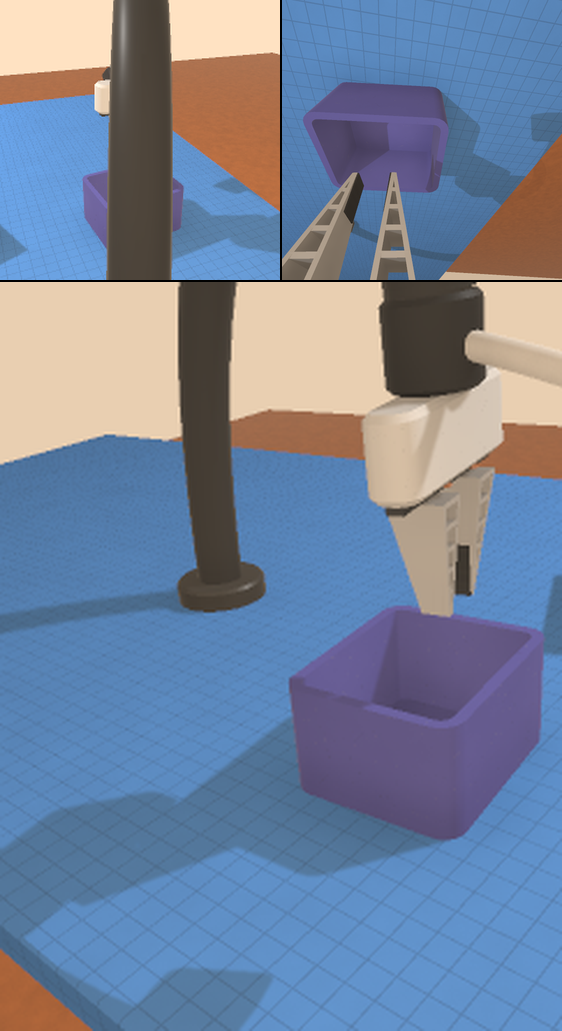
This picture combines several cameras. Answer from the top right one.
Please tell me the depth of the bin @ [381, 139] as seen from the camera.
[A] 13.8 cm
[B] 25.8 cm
[B] 25.8 cm
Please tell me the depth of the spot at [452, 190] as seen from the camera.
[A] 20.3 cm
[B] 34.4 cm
[B] 34.4 cm
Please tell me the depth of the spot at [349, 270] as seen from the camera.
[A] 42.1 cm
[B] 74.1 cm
[B] 74.1 cm
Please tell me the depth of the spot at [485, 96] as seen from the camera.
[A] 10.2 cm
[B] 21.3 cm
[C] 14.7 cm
[B] 21.3 cm
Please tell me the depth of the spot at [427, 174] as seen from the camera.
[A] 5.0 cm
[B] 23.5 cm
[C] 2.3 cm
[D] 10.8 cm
[B] 23.5 cm
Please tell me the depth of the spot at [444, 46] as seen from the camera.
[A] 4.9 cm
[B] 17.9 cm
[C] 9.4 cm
[B] 17.9 cm
